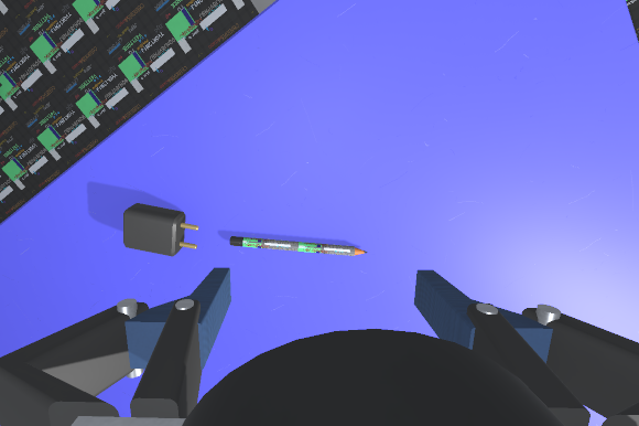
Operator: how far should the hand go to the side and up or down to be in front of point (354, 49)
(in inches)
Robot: 1.3 inches to the right, then 4.6 inches up.
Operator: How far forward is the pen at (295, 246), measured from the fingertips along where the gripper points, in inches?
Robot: 6.4 inches.
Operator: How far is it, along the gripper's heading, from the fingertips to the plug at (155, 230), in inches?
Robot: 5.9 inches.
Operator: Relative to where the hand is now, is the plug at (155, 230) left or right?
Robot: Left.
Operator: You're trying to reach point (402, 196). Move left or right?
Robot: Right.
